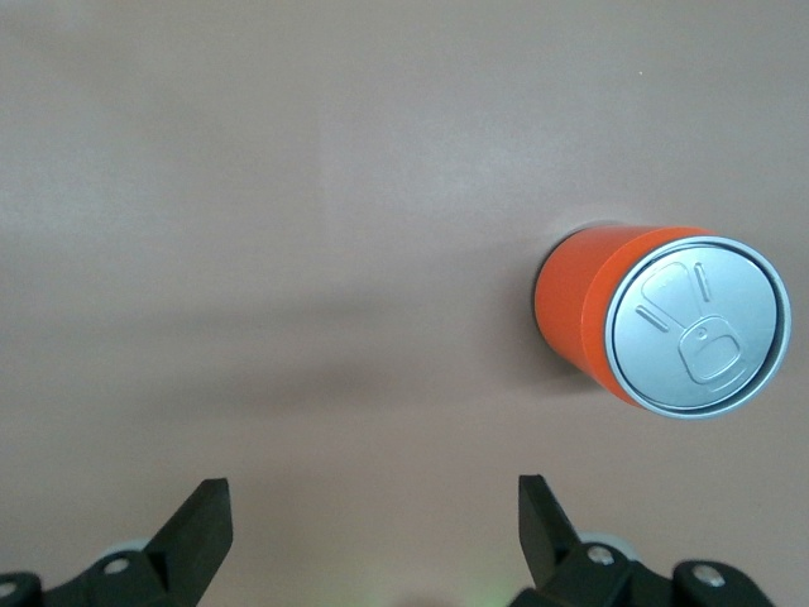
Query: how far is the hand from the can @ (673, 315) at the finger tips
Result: 0.359 metres
